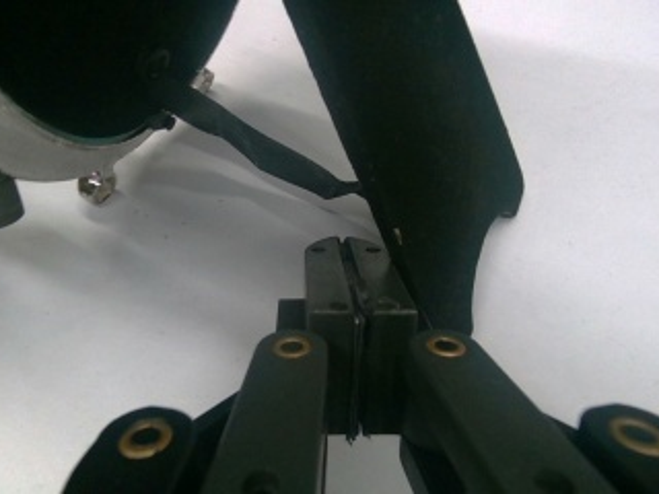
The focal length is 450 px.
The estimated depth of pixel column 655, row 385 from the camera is one hundred seven millimetres.
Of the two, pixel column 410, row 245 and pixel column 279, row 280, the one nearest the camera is pixel column 410, row 245.
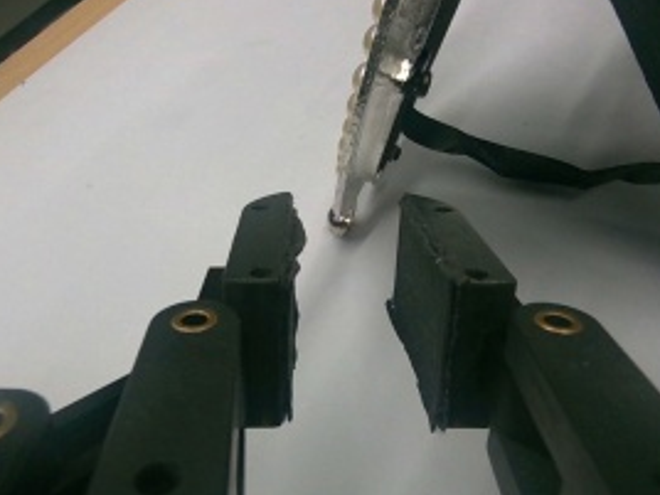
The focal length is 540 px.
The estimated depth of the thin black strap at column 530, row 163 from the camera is one hundred ninety-one millimetres.
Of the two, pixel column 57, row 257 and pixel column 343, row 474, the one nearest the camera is pixel column 343, row 474.
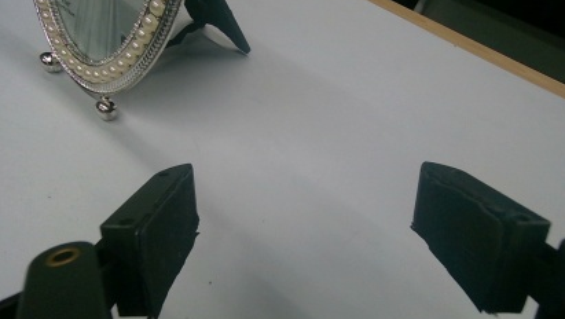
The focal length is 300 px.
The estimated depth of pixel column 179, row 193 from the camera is eighty-two millimetres.
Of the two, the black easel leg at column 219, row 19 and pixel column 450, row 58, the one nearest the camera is the black easel leg at column 219, row 19.
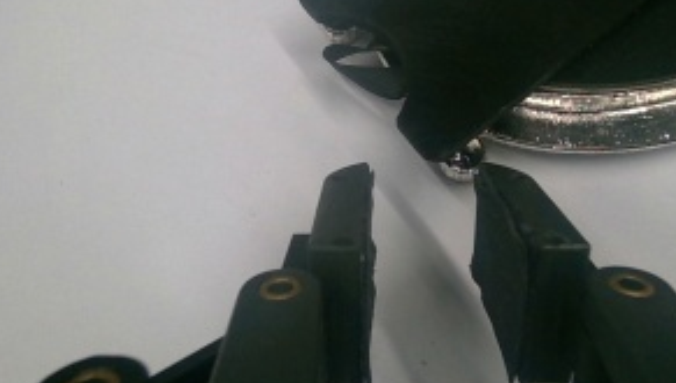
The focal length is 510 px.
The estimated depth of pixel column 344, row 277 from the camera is seventy-three millimetres.
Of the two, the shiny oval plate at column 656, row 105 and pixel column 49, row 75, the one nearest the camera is the shiny oval plate at column 656, row 105.
